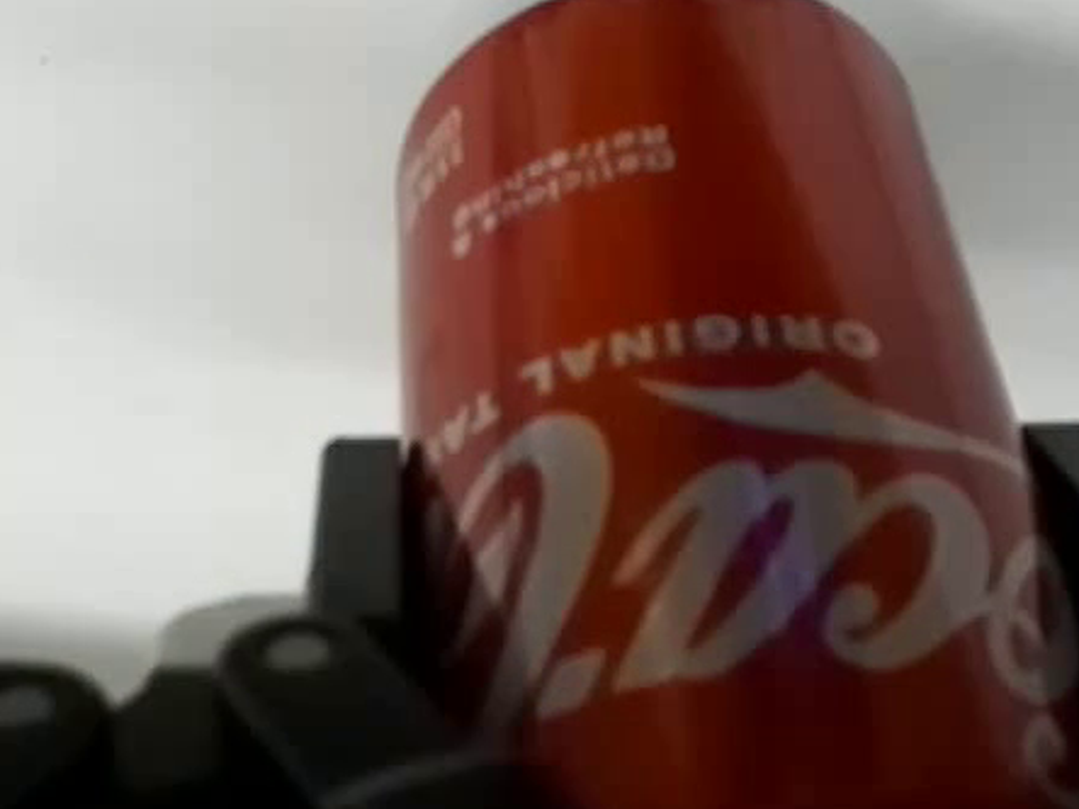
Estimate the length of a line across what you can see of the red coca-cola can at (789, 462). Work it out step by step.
Physical size: about 5.1 cm
Edges: (424, 568), (1005, 400)
Size in pixels = sqrt((1005 - 424)^2 + (568 - 400)^2) = 605 px
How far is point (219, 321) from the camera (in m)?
0.277
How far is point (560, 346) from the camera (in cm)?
15.1
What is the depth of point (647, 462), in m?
0.140
